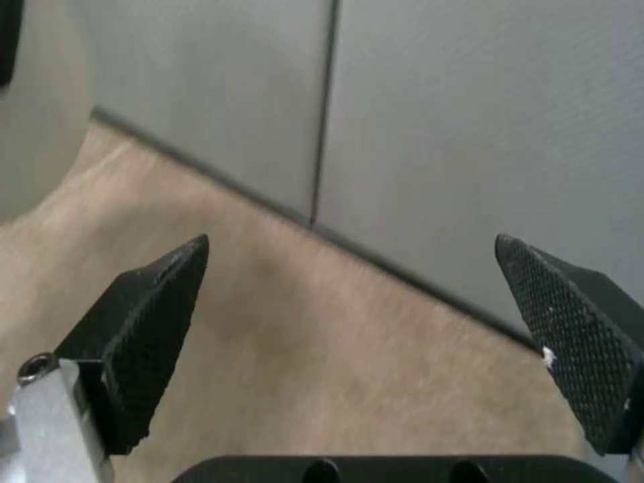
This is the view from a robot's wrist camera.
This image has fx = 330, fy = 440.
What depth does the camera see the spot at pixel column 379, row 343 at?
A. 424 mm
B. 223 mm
A.
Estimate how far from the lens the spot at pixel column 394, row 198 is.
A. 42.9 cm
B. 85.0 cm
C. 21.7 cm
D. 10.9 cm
A.
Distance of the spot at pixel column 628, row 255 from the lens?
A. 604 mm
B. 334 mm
B.
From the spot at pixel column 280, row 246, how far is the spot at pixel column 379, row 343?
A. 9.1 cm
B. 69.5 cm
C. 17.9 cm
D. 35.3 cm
C.
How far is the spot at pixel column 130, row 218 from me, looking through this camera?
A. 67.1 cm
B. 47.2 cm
B.
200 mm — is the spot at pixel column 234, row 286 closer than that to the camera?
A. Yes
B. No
B.
